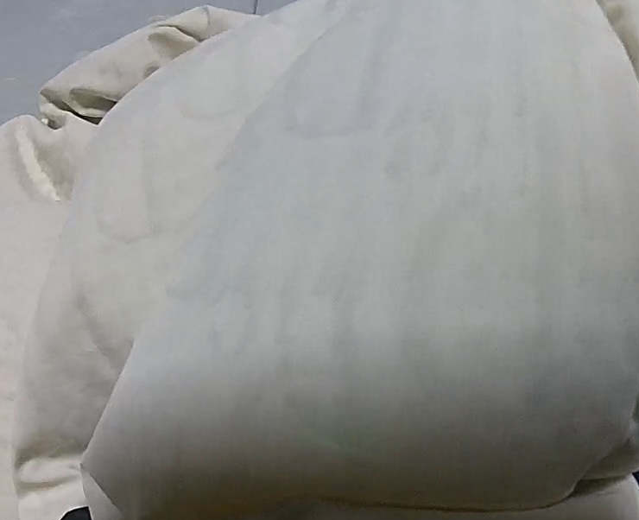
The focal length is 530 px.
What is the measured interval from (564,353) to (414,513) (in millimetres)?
30

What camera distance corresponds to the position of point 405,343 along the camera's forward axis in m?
0.059

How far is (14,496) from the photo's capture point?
0.116 m

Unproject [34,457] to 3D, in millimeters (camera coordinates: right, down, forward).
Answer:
(-70, 44, 108)

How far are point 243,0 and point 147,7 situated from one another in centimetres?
7.5

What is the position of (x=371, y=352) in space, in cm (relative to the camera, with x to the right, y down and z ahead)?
(0.6, 1.1, 6.0)

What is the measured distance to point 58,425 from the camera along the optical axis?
105 millimetres

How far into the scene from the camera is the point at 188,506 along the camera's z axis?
0.067 meters

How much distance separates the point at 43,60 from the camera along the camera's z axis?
324 millimetres

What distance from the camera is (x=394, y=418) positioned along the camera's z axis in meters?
0.058

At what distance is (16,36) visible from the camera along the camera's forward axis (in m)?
0.362

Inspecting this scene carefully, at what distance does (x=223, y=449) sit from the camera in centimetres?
6.3

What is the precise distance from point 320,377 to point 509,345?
22 millimetres

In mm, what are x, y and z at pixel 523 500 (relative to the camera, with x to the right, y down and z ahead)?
(26, 31, 60)

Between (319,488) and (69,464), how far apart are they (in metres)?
0.075

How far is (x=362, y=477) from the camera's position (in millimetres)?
60
